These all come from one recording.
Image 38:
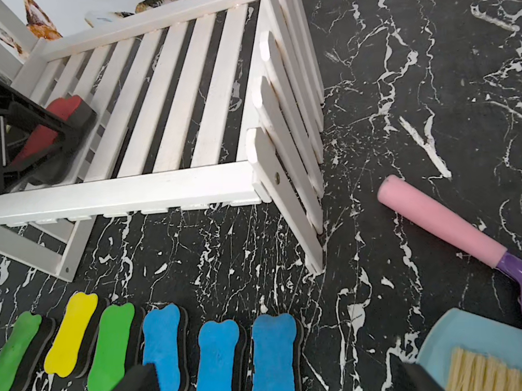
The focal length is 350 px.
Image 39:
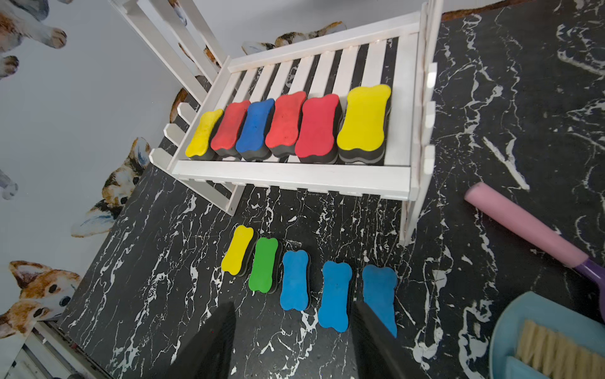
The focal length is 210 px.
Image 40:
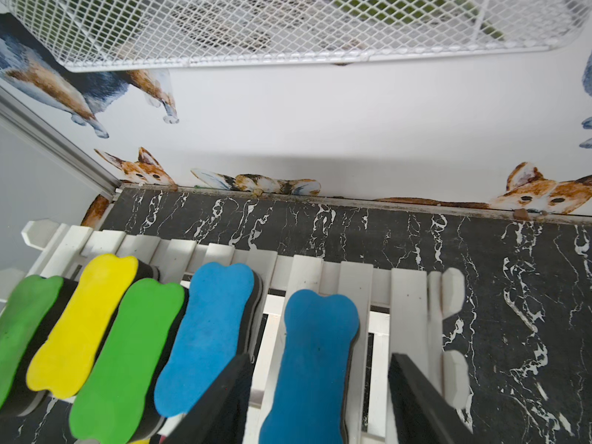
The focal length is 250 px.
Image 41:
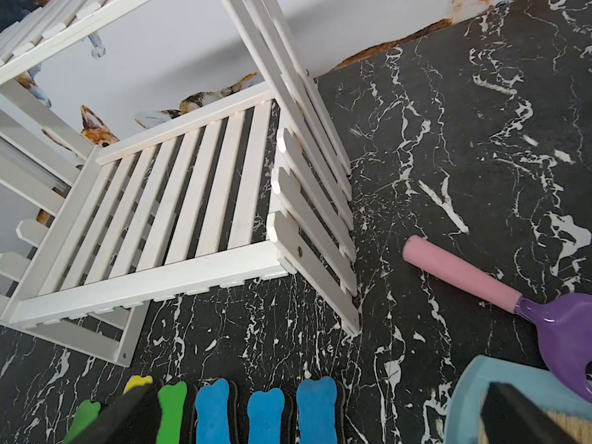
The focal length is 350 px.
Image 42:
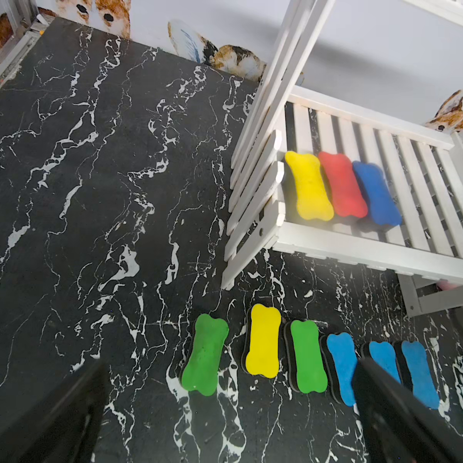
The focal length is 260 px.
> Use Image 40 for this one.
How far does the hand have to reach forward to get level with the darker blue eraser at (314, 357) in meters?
That'd be 0.019 m.
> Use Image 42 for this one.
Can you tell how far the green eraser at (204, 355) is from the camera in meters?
Close to 0.273 m.
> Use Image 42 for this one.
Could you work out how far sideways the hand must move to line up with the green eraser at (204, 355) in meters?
Something like 0.029 m left.
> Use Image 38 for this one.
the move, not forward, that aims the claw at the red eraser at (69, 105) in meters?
0.185 m left and 0.011 m up, then it's aligned.
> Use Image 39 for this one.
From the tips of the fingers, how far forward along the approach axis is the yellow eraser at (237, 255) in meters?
0.196 m ahead.
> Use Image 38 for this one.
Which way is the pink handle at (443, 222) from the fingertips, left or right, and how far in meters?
Roughly 0.125 m right for the pink handle at (443, 222).
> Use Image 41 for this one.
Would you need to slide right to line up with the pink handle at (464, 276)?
yes
